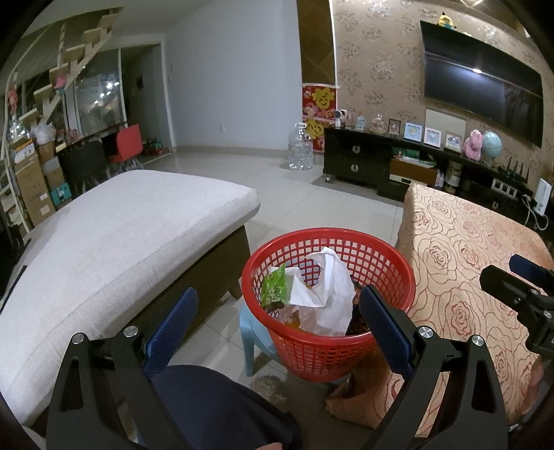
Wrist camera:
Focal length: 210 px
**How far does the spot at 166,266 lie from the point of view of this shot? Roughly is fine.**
0.4 metres

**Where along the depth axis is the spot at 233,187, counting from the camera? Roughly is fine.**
0.6 metres

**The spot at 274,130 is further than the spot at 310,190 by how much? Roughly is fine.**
0.6 metres

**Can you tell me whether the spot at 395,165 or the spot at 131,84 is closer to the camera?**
The spot at 395,165

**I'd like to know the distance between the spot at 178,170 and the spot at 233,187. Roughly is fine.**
2.1 metres

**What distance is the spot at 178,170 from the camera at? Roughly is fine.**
2.3 metres

